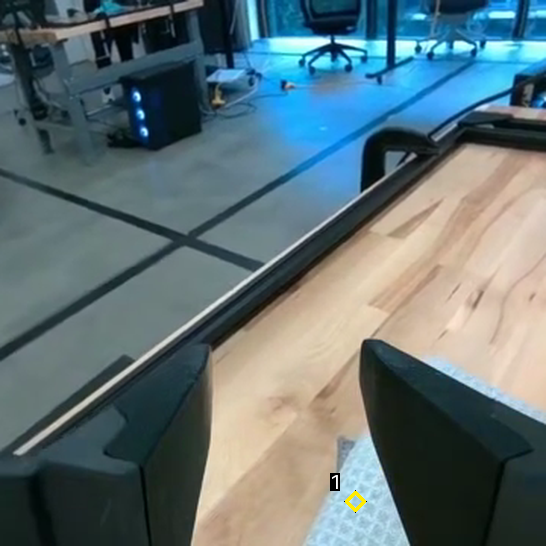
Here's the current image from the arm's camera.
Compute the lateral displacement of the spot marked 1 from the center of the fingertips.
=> 1.9 in to the right
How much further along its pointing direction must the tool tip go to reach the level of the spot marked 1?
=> 3.8 in
